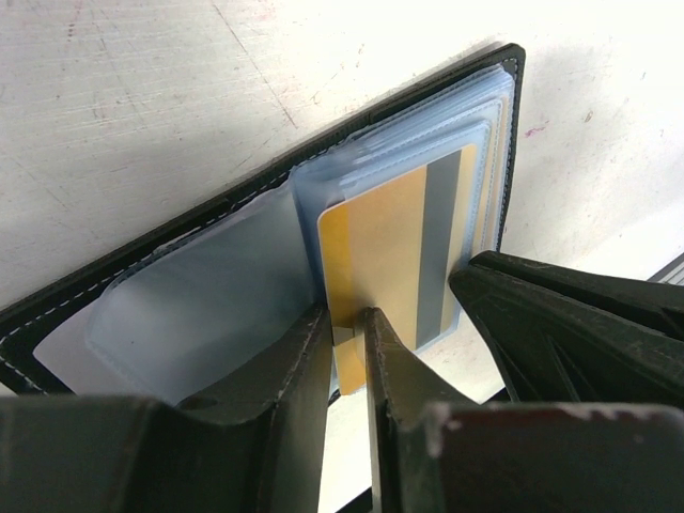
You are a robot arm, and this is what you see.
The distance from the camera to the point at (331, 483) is 0.224 m.
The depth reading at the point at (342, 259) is 0.134 m.
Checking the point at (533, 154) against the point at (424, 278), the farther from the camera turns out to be the point at (533, 154).
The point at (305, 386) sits 0.089 m from the camera.
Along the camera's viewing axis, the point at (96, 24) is 0.080 m out.
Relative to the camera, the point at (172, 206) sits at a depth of 0.105 m.
